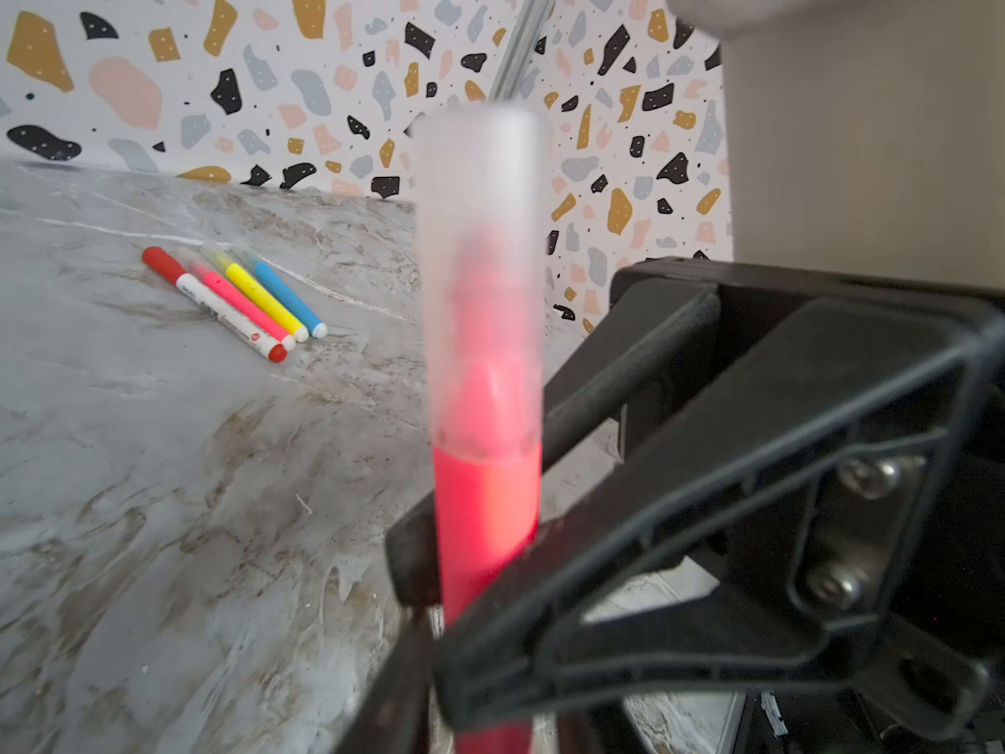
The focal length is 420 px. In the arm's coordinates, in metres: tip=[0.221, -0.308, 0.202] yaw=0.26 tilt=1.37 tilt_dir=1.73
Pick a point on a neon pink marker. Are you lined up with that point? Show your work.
Neon pink marker: pixel (195, 260)
Where the gripper would land if lowered straight down: (492, 642)
Gap right in the picture ≈ -0.214 m
Gap up in the picture ≈ 0.331 m
Picture right, in the arm's axes = (cos(yaw), sin(yaw)) = (cos(0.26), sin(0.26)) = (0.966, 0.257)
Picture up, in the arm's axes = (-sin(yaw), cos(yaw)) = (-0.257, 0.966)
Move = gap right × picture right + gap up × picture up = -0.214 × (0.966, 0.257) + 0.331 × (-0.257, 0.966) = (-0.292, 0.265) m
Goal = tip + move = (0.221, -0.308) + (-0.292, 0.265) = (-0.071, -0.043) m
Length of the move = √((-0.292)² + 0.265²) = 0.394 m
Lined up (within 0.02 m)? 0.394 ≥ 0.02, so no
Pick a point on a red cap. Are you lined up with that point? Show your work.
Red cap: pixel (157, 257)
Where the gripper would land if lowered straight down: (492, 642)
Gap right in the picture ≈ -0.234 m
Gap up in the picture ≈ 0.313 m
Picture right, in the arm's axes = (cos(yaw), sin(yaw)) = (cos(0.26), sin(0.26)) = (0.966, 0.257)
Picture up, in the arm's axes = (-sin(yaw), cos(yaw)) = (-0.257, 0.966)
Move = gap right × picture right + gap up × picture up = -0.234 × (0.966, 0.257) + 0.313 × (-0.257, 0.966) = (-0.306, 0.242) m
Goal = tip + move = (0.221, -0.308) + (-0.306, 0.242) = (-0.085, -0.066) m
Length of the move = √((-0.306)² + 0.242²) = 0.390 m
Lined up (within 0.02 m)? 0.390 ≥ 0.02, so no
